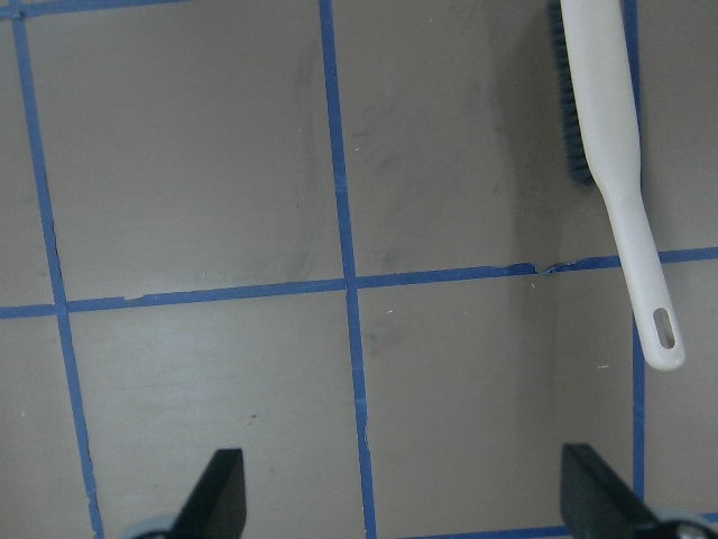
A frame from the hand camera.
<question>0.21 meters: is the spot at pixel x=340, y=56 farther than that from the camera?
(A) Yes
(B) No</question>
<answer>A</answer>
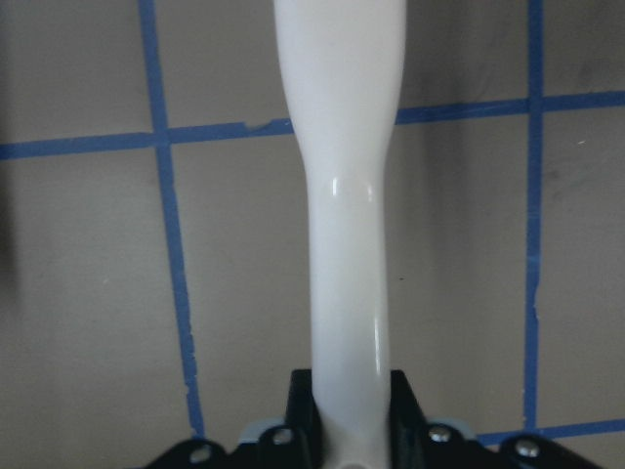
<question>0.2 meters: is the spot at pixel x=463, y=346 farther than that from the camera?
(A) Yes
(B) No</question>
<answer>A</answer>
